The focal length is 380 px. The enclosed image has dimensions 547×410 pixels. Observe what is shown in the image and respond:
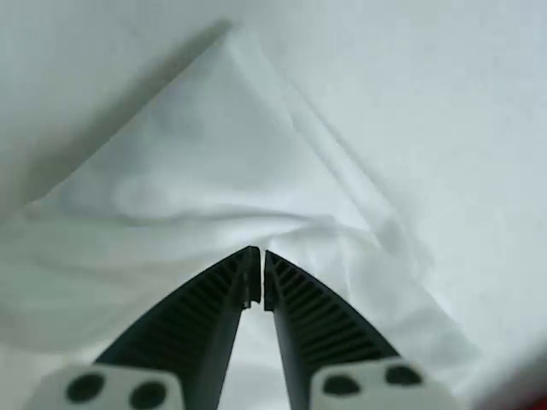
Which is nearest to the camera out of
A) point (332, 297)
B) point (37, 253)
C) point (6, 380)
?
point (332, 297)

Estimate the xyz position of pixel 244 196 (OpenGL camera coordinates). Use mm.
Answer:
(-16, 4, -162)

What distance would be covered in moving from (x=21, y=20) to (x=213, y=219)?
0.369 feet

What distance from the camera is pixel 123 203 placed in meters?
0.144

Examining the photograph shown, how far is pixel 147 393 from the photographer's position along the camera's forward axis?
0.063m

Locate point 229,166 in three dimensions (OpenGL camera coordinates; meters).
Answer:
(-0.024, 0.017, -0.170)

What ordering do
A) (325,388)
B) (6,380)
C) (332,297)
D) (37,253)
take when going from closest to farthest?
(325,388) < (332,297) < (37,253) < (6,380)

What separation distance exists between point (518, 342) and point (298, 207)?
0.457ft

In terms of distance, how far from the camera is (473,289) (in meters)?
0.194

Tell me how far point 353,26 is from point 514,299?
0.510 feet

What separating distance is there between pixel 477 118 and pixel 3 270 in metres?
0.209

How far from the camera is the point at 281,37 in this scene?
0.164 meters

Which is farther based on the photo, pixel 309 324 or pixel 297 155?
pixel 297 155

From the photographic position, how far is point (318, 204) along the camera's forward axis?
179mm

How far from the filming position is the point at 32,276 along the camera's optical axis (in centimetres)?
14.9

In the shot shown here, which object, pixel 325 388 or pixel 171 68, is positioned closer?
pixel 325 388

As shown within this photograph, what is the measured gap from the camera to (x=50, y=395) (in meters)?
0.062

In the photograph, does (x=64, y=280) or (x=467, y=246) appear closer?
(x=64, y=280)

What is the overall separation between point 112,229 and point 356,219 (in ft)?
0.347

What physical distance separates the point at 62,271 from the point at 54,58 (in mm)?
87

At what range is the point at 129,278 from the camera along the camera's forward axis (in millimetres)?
152

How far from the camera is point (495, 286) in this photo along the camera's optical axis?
0.195 m

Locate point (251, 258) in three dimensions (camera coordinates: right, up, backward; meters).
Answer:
(-0.009, -0.015, -0.111)
